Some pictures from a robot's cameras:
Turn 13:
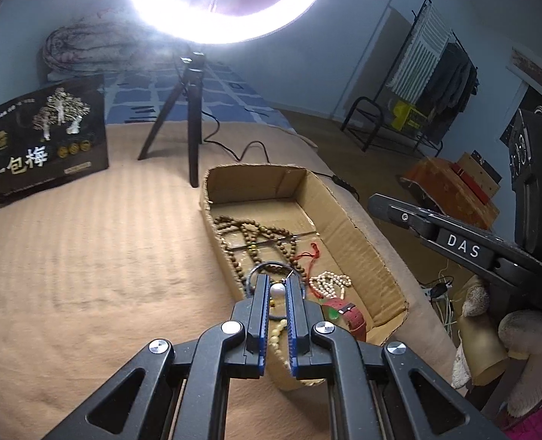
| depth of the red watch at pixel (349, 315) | 7.7in |
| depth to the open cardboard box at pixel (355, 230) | 11.7in |
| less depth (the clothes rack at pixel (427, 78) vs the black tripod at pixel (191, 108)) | the black tripod |
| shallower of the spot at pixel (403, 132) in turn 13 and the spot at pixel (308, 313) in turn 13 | the spot at pixel (308, 313) in turn 13 |
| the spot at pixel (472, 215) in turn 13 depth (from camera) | 41.5in |
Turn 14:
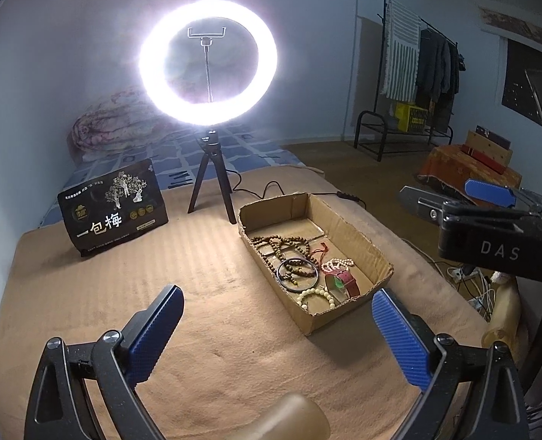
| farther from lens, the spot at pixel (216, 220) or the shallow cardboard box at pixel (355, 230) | the spot at pixel (216, 220) |
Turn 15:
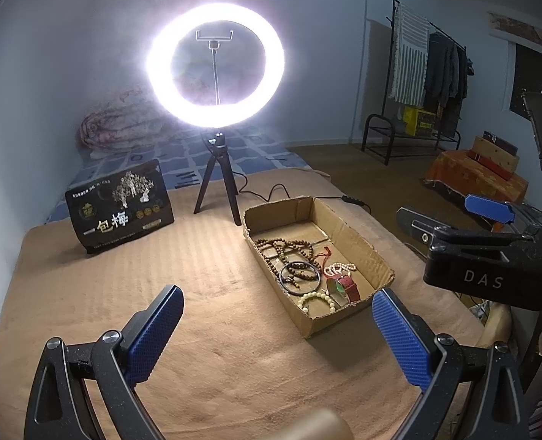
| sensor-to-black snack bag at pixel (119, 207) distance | 16.9in |
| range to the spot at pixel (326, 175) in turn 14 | 60.2in |
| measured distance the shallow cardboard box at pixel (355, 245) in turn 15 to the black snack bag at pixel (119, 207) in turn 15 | 19.3in |
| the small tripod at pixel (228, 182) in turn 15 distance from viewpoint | 20.0in |
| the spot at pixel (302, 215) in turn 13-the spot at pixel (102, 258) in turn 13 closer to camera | the spot at pixel (102, 258) in turn 13 |
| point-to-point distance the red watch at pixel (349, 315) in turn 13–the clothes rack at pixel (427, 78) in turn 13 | 89.0in |
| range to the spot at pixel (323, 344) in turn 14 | 11.4in |
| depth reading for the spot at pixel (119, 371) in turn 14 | 1.8in |
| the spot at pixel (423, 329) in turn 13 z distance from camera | 11.2in |
